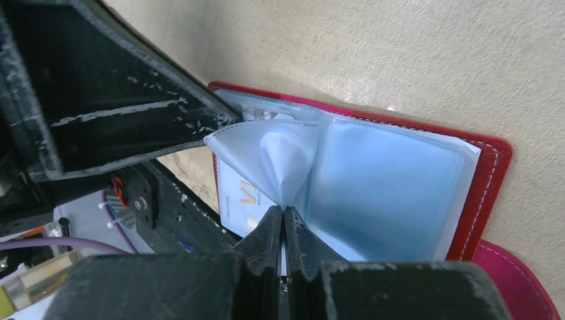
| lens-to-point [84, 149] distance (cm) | 11.9 |
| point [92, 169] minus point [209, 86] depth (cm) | -6.3 |
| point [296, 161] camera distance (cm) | 13.9 |
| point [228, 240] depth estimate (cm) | 23.3 |
